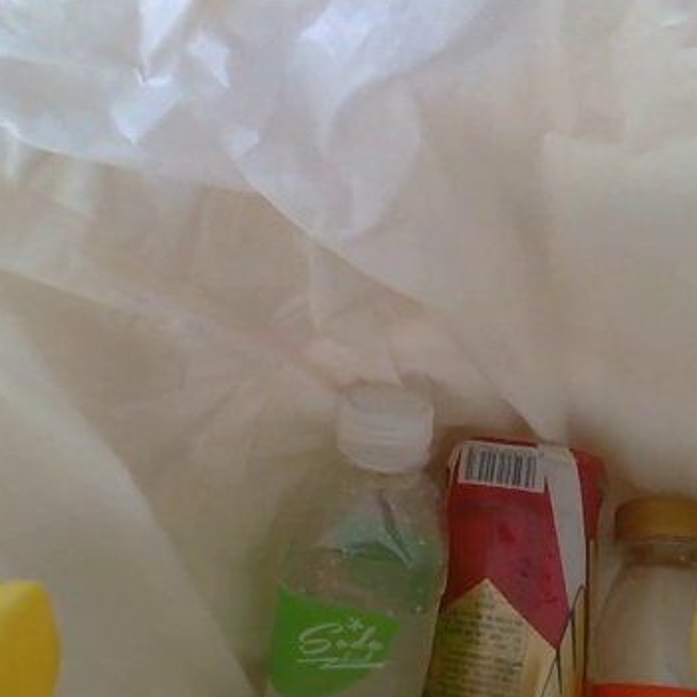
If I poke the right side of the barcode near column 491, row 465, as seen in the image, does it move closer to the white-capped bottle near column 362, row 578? yes
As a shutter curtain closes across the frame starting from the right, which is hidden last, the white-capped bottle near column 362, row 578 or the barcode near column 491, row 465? the white-capped bottle
